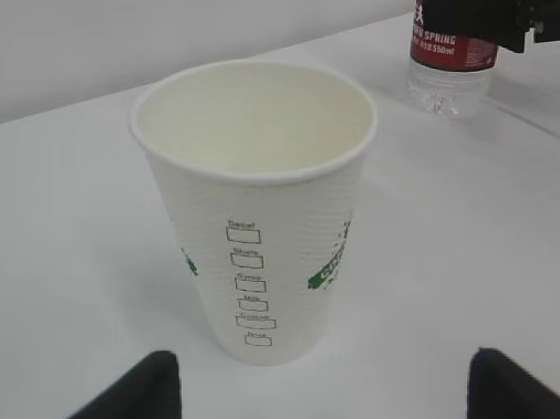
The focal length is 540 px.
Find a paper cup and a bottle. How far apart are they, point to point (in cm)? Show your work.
Paper cup: pixel (253, 144), depth ≈ 24.7 cm
Bottle: pixel (450, 65), depth ≈ 40.8 cm
Gap in the image plane ≈ 15.7 cm
Depth gap = 40.8 - 24.7 = 16.1 cm
Straight-line distance = sqrt(gap in the image plane^2 + depth gap^2) = sqrt(15.7^2 + 16.1^2) = 22.5 cm
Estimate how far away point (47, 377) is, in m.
0.253
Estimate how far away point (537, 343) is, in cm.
27.0
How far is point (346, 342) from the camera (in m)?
0.270
